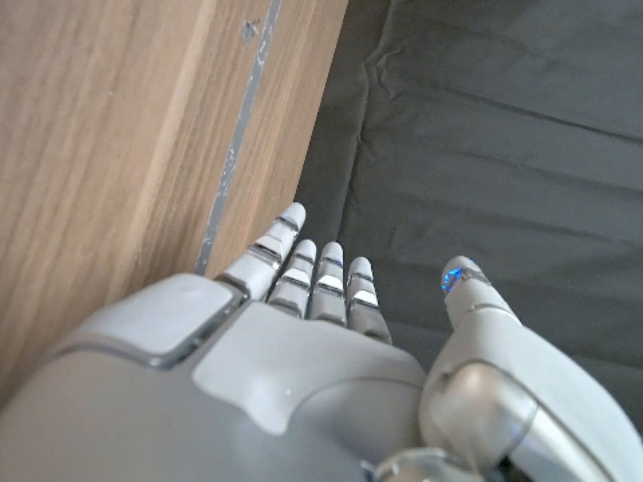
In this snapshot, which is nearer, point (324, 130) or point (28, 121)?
point (28, 121)

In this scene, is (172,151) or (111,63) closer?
(111,63)

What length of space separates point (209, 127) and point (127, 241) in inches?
3.44

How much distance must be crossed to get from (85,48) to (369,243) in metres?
0.431

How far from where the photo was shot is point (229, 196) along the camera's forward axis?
0.265 metres

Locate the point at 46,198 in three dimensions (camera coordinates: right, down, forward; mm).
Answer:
(-97, -13, 116)

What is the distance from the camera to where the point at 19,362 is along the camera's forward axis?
12.1 centimetres

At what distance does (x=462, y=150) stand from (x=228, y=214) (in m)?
0.422

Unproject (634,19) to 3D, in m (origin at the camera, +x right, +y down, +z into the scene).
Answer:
(0.559, -0.366, 0.493)

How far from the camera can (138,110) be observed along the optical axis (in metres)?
0.147

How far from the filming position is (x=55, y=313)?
0.427 feet

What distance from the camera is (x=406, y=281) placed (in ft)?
1.649

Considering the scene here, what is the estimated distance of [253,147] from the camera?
0.291 m

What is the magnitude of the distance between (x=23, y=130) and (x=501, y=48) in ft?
2.105

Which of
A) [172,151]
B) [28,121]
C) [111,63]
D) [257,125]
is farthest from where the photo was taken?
[257,125]

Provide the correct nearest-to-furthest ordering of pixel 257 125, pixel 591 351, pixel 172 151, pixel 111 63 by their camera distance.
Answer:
pixel 111 63 → pixel 172 151 → pixel 257 125 → pixel 591 351

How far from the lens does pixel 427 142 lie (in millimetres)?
509

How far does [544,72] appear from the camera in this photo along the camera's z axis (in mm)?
501

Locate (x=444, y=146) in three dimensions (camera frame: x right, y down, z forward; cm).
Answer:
(21.5, -15.2, 50.7)

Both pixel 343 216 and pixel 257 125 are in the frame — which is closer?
pixel 257 125

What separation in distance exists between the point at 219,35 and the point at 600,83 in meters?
0.651

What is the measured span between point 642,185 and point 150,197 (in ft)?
2.416

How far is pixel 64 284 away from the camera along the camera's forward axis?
13.2cm
